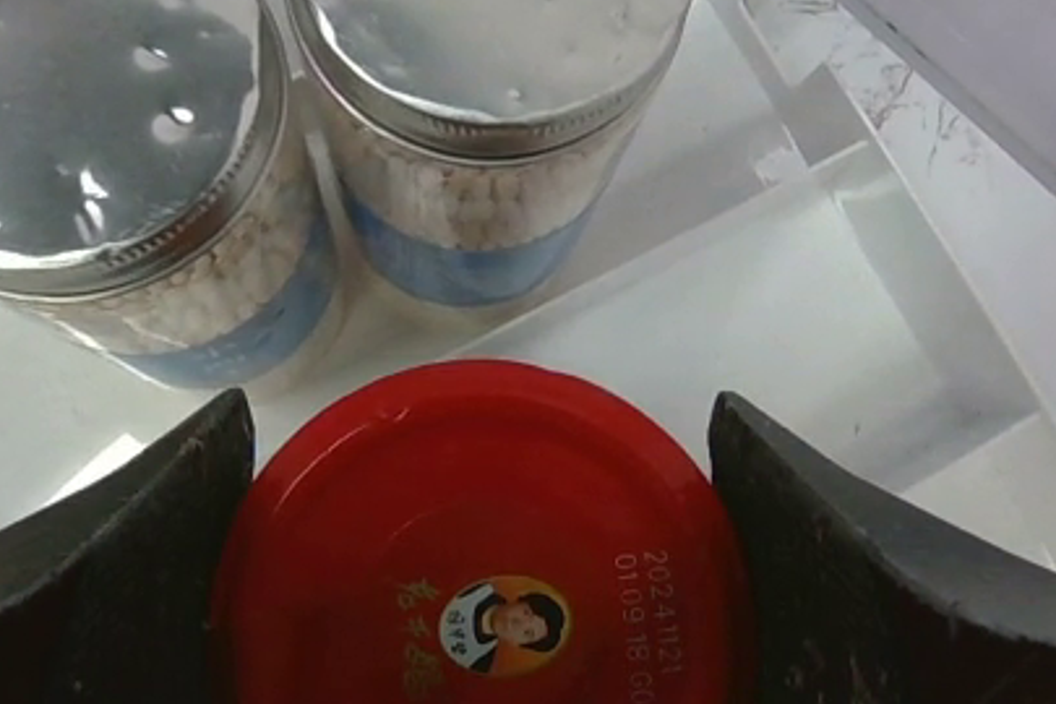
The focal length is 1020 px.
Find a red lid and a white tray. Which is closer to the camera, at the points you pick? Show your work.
Red lid: at (483, 629), depth ≈ 11.1 cm
White tray: at (762, 251), depth ≈ 28.8 cm
Compare the depths: 11.1 < 28.8
Answer: red lid
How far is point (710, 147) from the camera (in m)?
0.29
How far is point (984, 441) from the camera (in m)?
0.26
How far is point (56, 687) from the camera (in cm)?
7.8
